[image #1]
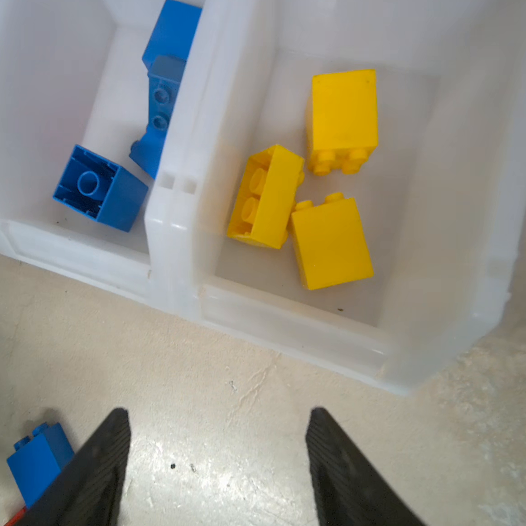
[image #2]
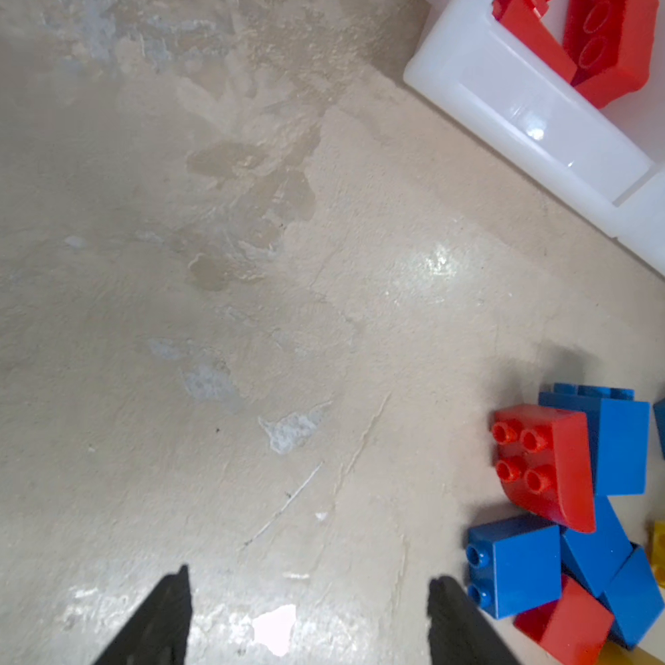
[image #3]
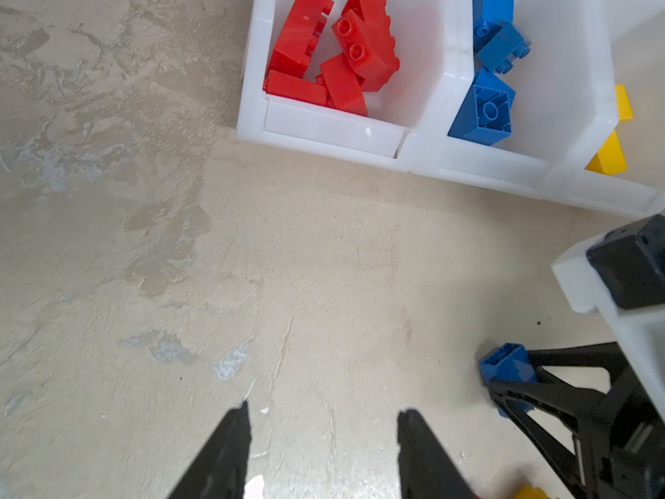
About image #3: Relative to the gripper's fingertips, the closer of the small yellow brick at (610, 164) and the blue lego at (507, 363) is the blue lego.
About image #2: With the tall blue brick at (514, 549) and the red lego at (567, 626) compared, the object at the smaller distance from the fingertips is the tall blue brick.
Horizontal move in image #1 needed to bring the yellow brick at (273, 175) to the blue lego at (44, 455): left.
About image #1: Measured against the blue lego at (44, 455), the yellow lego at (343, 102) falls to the right in the image.
